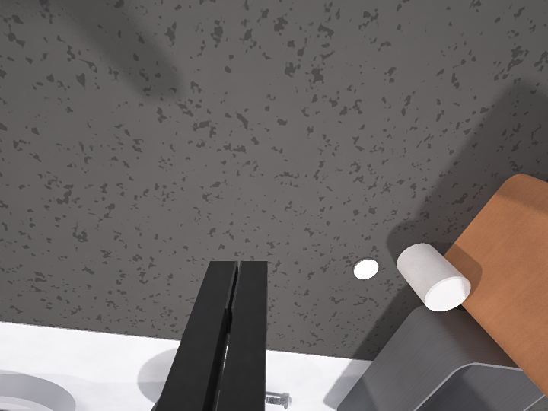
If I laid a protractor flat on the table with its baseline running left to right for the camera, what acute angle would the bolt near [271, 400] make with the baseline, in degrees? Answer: 26
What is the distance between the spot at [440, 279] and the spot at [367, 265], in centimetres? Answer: 5.0
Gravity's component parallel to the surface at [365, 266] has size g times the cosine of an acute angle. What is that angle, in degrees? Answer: 90
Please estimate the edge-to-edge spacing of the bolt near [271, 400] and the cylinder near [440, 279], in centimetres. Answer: 18.2
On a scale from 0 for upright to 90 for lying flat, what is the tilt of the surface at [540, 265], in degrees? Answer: 0
